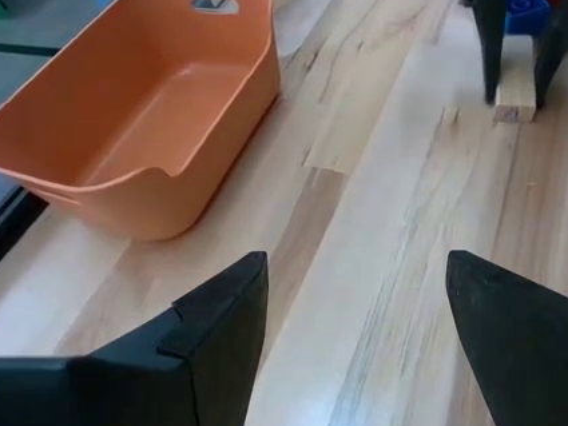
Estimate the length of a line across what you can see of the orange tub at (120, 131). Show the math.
Physical size ≈ 15.5 cm
Edge pixels: (71, 43), (240, 149)
Size in the image = √((240 − 71)² + (149 − 43)²) = 199 px
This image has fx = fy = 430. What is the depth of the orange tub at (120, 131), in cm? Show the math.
Distance from the camera = focal length × physical size ÷ size in the image = 430 × 15.5 ÷ 199 = 33.5 cm
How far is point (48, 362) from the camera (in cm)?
3.6
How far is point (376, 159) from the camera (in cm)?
30.3
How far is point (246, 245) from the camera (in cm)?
28.2
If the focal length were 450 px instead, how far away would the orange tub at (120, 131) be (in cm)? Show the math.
Distance from the camera = focal length × physical size ÷ size in the image = 450 × 15.5 ÷ 199 = 35.1 cm
